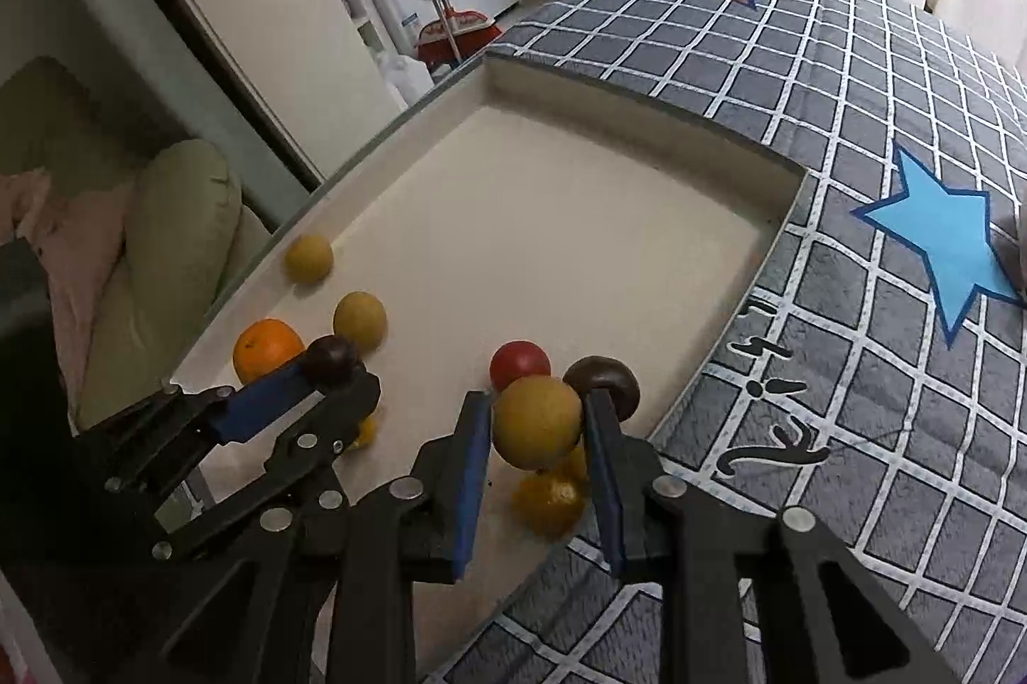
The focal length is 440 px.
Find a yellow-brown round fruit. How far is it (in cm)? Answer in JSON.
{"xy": [539, 408], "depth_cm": 10.9}
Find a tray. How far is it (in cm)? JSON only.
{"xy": [566, 212], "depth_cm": 21.5}
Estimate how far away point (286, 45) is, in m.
0.653
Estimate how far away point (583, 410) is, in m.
0.115
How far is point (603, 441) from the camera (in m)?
0.096
